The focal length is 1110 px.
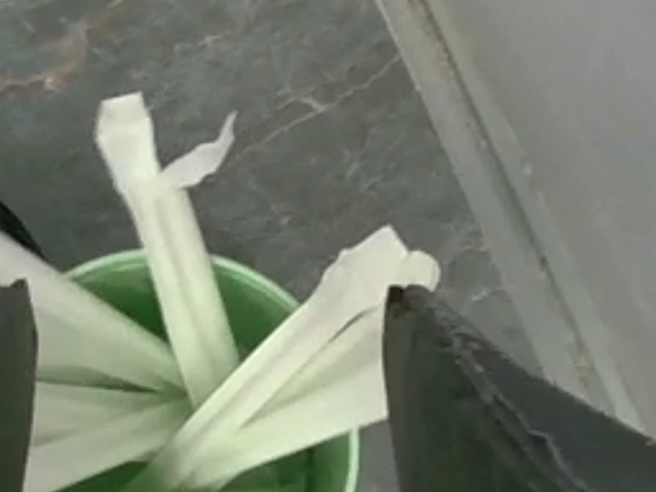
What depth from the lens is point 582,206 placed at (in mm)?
482

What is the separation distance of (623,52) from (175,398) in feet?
0.668

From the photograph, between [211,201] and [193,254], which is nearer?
[193,254]

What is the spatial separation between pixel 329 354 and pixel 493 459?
185 mm

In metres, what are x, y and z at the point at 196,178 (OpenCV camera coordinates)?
(-0.038, -0.019, 0.308)

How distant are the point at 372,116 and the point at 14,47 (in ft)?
0.533

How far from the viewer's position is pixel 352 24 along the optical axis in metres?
0.499

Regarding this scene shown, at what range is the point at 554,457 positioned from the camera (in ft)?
0.295

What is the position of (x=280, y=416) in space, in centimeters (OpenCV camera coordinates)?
(-1.3, 4.4, 28.9)

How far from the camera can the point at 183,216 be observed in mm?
285

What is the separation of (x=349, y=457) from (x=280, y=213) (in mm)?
189

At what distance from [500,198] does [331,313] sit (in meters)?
0.240

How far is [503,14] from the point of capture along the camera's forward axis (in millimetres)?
487

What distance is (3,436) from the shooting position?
11.7 centimetres

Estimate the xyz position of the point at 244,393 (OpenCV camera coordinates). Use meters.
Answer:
(-0.023, 0.039, 0.295)

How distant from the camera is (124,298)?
321 mm

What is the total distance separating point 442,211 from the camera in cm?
48.4

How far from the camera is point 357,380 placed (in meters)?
0.270

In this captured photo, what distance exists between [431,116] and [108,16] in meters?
0.151
